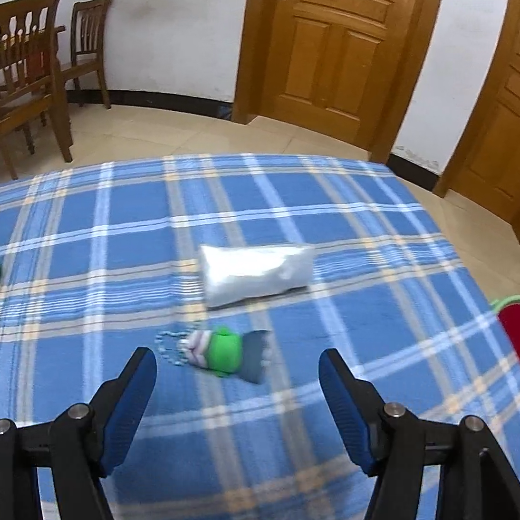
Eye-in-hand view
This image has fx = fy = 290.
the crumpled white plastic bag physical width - 3.2 centimeters
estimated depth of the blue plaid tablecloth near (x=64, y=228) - 21.2 centimeters
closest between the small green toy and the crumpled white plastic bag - The small green toy
